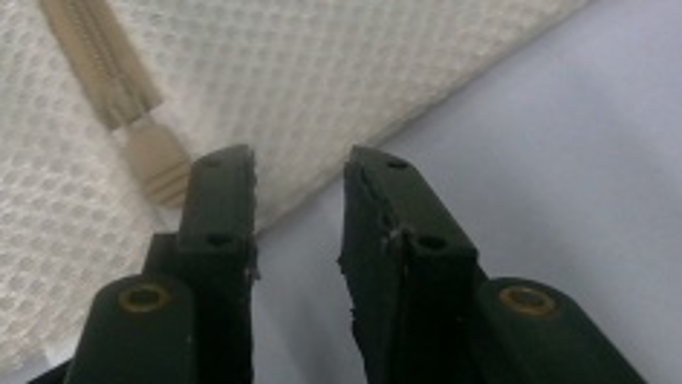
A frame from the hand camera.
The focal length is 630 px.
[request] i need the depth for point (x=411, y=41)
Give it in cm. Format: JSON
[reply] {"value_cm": 15.1}
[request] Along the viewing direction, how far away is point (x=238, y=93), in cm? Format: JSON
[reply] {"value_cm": 14.1}
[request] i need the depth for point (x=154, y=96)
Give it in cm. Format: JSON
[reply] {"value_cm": 13.7}
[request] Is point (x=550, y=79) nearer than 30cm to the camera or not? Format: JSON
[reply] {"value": true}
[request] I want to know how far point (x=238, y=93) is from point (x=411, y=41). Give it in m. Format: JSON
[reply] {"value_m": 0.043}
